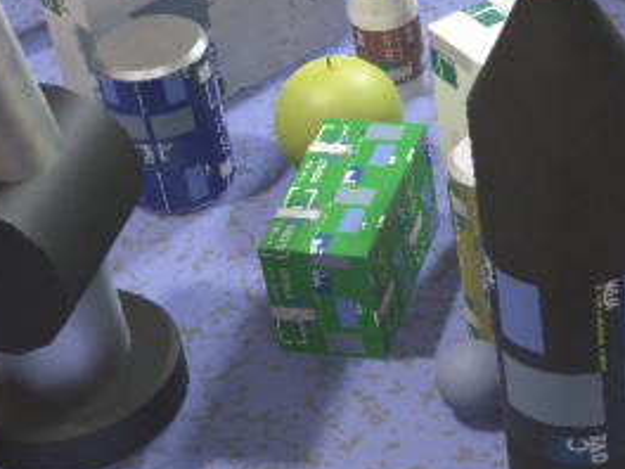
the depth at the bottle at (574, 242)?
855mm

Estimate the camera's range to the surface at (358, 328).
1078mm

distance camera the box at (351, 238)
1057mm

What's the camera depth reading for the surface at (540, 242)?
859mm

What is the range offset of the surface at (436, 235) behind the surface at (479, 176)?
307mm

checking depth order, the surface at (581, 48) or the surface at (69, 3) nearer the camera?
the surface at (581, 48)

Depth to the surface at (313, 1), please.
1347mm

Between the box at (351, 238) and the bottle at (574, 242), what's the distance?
224mm

